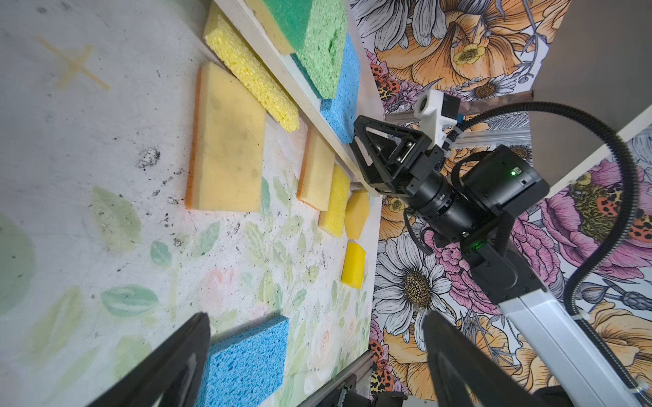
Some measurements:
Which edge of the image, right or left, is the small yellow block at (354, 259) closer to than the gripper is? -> right
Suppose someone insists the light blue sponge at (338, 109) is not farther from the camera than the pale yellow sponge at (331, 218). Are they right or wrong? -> right
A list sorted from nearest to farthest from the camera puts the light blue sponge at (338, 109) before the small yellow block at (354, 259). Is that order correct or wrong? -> correct
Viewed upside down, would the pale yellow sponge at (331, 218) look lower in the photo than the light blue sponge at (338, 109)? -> no
